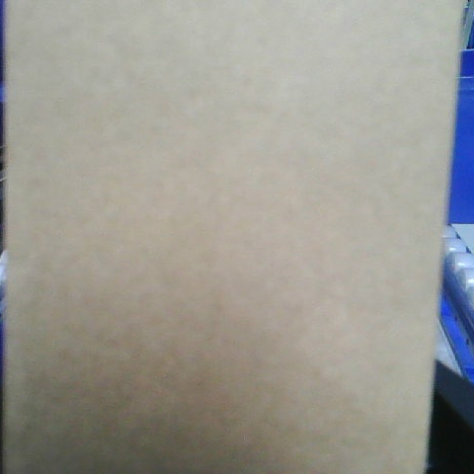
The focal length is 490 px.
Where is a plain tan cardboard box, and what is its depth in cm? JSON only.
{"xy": [227, 167], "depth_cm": 6.6}
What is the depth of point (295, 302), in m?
0.07
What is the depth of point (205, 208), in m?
0.07
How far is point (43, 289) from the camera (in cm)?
6.9
